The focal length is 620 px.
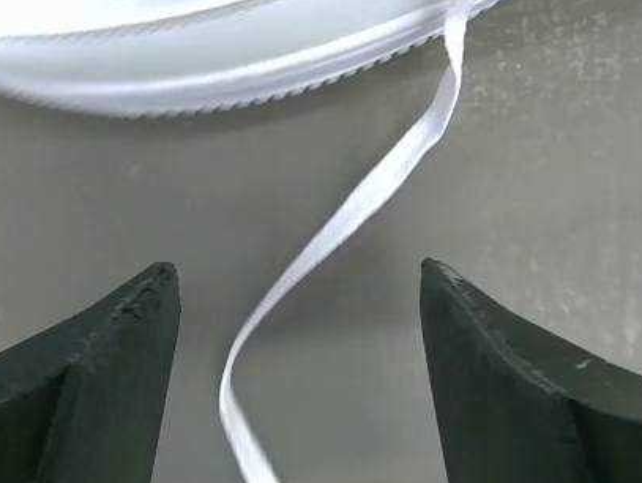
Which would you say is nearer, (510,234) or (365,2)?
(365,2)

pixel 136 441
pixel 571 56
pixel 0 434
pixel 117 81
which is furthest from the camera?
pixel 571 56

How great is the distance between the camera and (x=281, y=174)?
17.1cm

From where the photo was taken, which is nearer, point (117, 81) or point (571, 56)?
point (117, 81)

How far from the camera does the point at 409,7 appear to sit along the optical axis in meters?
0.126

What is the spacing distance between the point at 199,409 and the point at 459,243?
0.303 feet

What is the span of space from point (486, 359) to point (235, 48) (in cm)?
8.0

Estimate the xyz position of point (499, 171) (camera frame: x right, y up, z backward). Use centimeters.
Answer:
(4.8, 1.9, -16.8)

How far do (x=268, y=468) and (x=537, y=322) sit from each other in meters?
0.091

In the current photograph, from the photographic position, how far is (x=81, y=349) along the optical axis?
0.301ft

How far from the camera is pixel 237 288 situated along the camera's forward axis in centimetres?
18.0

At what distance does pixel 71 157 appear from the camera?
0.172 metres

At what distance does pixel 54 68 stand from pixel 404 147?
90 mm

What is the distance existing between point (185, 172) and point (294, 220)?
0.110ft

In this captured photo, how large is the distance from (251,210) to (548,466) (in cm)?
11.4

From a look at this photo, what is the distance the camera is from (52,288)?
18.2 centimetres

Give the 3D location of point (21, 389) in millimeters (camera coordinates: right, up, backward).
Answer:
(-37, -18, -75)

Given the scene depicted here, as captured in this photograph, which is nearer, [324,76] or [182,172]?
[324,76]

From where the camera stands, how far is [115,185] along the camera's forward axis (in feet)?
0.569

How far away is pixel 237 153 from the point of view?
0.170 metres

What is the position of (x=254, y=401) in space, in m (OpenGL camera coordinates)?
(-0.020, -0.048, -0.189)

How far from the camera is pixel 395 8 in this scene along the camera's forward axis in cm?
12.5

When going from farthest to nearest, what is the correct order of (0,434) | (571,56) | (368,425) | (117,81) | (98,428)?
(368,425)
(571,56)
(117,81)
(98,428)
(0,434)
